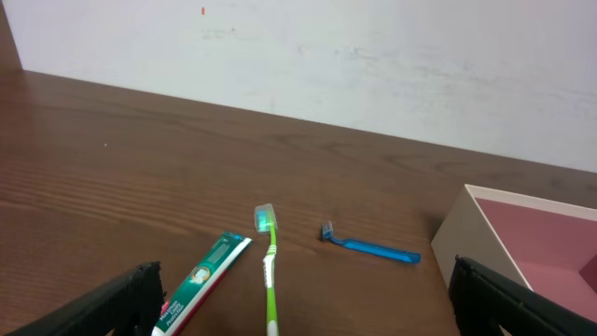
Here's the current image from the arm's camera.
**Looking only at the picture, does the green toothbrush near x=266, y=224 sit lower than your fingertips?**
no

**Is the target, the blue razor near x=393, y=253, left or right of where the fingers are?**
right

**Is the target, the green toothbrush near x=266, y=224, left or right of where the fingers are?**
left

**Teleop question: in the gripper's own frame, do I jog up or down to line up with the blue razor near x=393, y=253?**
down

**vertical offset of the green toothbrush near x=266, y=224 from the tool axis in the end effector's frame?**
12.9 cm down

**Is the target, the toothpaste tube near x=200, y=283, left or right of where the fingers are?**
left

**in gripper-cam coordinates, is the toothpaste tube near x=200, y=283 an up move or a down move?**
down

